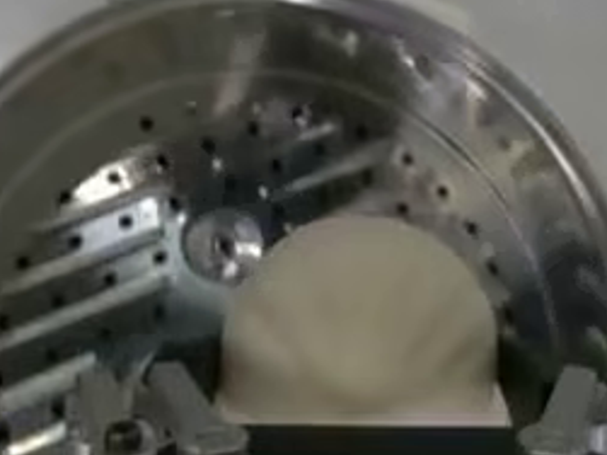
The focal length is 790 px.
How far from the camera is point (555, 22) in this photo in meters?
0.635

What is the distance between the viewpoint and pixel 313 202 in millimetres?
398

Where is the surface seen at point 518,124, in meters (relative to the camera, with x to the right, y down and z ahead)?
(0.095, -0.046, 0.346)

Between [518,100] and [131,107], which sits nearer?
[518,100]

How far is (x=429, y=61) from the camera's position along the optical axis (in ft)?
1.208

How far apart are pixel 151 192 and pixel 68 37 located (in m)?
0.090

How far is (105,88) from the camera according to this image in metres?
0.383

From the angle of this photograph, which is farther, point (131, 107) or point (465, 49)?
point (131, 107)

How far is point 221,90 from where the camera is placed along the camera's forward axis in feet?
1.348

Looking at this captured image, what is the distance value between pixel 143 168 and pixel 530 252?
0.195m

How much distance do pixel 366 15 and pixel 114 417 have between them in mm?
254

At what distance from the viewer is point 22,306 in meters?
0.365

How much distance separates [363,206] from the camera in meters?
0.398

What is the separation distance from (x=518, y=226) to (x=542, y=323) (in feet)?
0.157

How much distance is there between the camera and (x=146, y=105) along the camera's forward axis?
1.322 ft

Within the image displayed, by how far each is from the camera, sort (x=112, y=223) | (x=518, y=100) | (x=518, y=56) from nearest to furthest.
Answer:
(x=518, y=100) → (x=112, y=223) → (x=518, y=56)

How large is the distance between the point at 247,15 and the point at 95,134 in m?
0.097

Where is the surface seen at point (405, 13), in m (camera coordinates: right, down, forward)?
(0.047, -0.098, 0.356)

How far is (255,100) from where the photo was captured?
41.1 centimetres

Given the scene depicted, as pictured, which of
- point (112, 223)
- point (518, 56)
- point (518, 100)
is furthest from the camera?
point (518, 56)

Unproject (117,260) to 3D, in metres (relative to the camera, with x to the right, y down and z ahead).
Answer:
(-0.087, 0.015, 0.378)

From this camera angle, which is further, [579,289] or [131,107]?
[131,107]

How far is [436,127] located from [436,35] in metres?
0.063
